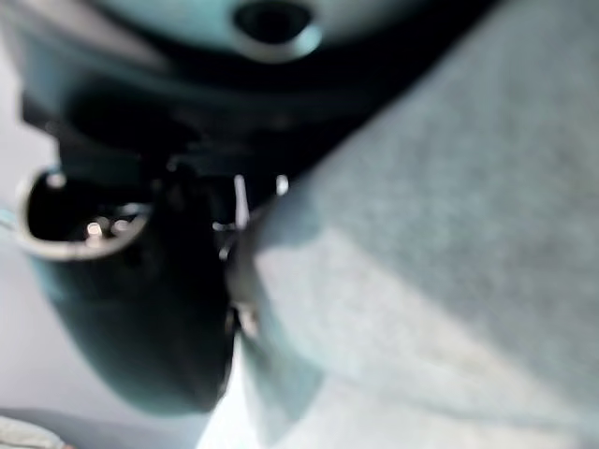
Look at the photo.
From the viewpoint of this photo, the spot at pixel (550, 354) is 0.083 m away.
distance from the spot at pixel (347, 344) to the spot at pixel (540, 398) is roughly 0.069 m
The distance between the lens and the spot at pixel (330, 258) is 0.063 m.
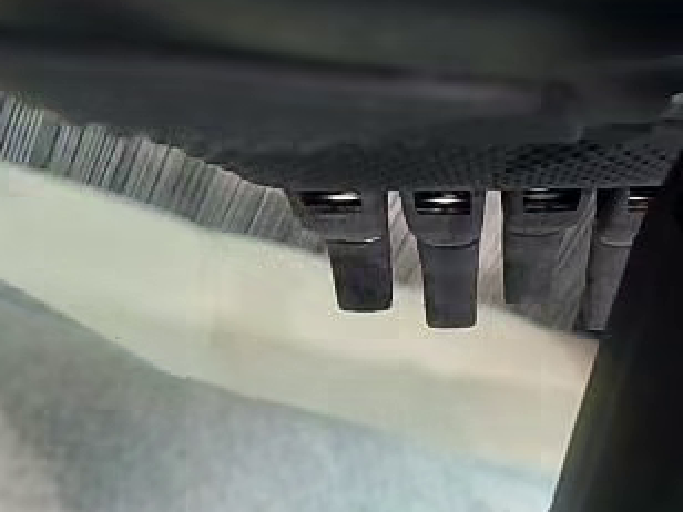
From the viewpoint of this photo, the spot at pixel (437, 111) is 0.061 m away.
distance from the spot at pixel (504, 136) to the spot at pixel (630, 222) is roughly 0.062 m
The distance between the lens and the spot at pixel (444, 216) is 0.142 m.
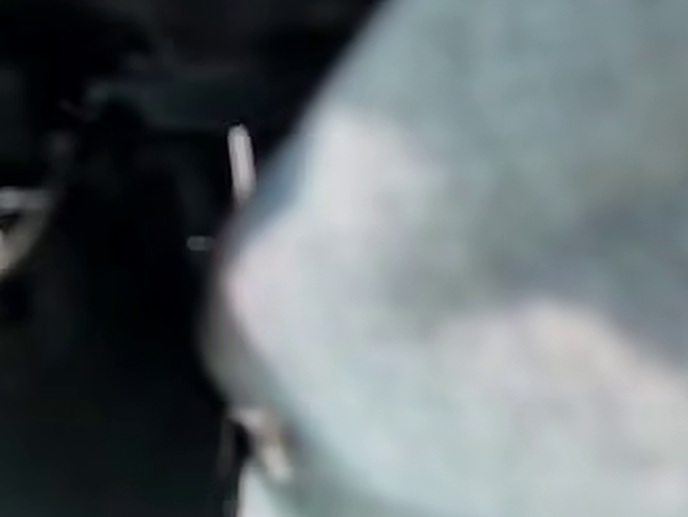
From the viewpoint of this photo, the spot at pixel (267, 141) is 0.072 m away.
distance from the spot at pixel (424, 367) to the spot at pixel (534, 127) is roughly 0.029 m
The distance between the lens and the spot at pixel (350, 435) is 0.068 m.
